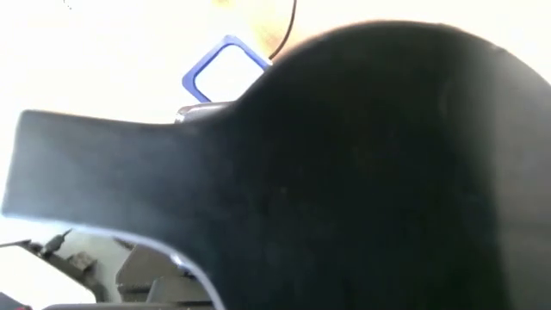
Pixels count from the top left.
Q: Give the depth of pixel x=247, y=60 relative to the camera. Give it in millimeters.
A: ~323 mm
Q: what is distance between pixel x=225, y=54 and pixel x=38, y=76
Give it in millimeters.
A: ~194 mm
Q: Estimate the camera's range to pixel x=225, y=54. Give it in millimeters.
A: ~317 mm
